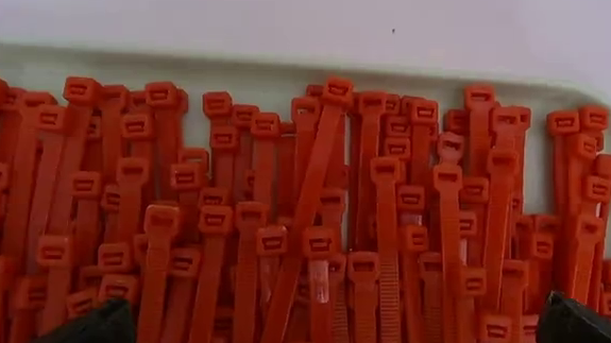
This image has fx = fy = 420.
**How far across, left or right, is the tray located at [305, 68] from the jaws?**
left by 1.1 cm

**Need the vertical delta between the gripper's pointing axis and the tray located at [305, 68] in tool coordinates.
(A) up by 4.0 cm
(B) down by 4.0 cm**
(A)

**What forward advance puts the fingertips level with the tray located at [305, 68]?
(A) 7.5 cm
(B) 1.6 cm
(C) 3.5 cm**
(A)

